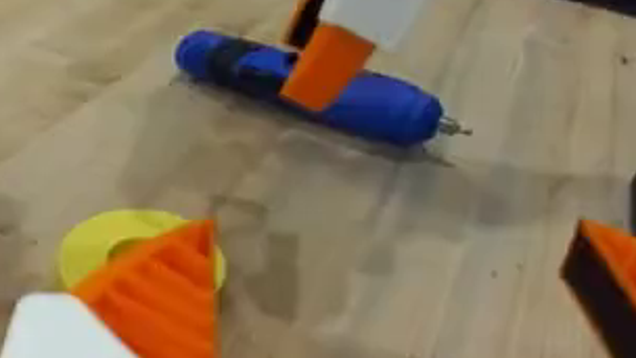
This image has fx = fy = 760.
### Please determine whether the surface at (434, 348) is closer to the camera than the surface at (109, 95).
Yes.

### Please determine whether the surface at (601, 315) is closer to the camera than the surface at (252, 283).
Yes.

### Please determine whether the surface at (268, 266) is closer to the camera than the surface at (47, 24).
Yes.

### what is distance between the surface at (578, 105) and the surface at (252, 283)
Use millimeters.
Approximately 401 millimetres.

